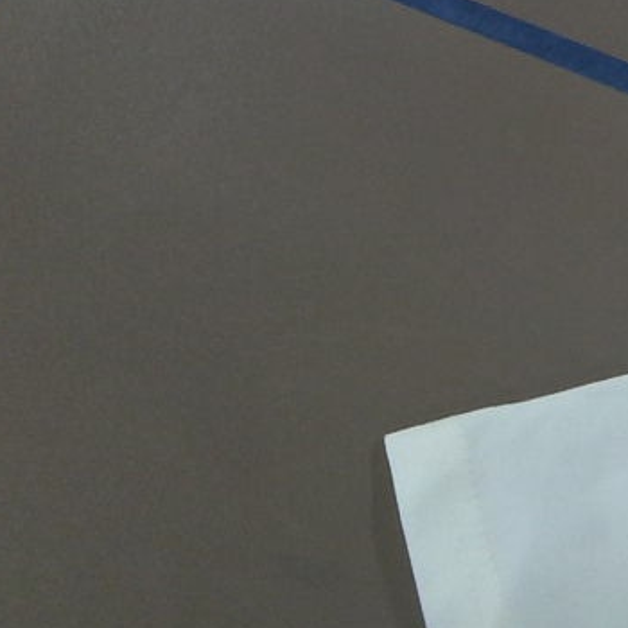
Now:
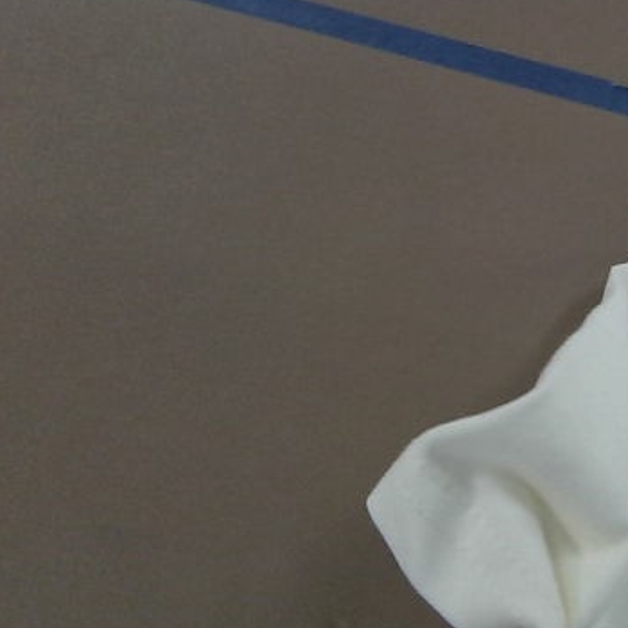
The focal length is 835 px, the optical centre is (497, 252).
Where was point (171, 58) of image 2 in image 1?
[362, 56]
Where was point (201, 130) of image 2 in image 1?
[391, 136]
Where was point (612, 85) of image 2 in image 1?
out of view
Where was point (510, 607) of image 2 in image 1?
out of view
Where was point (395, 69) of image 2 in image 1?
[593, 96]
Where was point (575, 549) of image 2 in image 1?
out of view
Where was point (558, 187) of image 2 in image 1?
out of view
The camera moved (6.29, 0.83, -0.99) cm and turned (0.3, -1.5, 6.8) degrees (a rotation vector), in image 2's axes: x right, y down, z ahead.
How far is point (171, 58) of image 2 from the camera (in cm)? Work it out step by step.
Match in image 1: (362, 56)
Lens distortion: small
Corrected for the turn = (362, 56) rotated by (-0.3, 1.5, -6.8) degrees = (363, 77)
Disparity in x = 363 - 171 = 192 px
Pixels from centre = 363 - 497 = -134 px
Depth = (focal length * move right - pixels from centre * move ahead) / disparity = (835 * 6.29 - (-134) * (-0.99)) / 192 = (5252.15 - 132.66) / 192 = 5119.49 / 192 = 26.7 cm
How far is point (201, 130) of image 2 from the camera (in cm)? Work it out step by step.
Match in image 1: (391, 136)
Lens distortion: small
Corrected for the turn = (391, 136) rotated by (-0.3, 1.5, -6.8) degrees = (400, 153)
Disparity in x = 400 - 201 = 199 px
Pixels from centre = 400 - 497 = -97 px
Depth = (focal length * move right - pixels from centre * move ahead) / disparity = (835 * 6.29 - (-97) * (-0.99)) / 199 = (5252.15 - 96.03) / 199 = 5156.12 / 199 = 25.9 cm
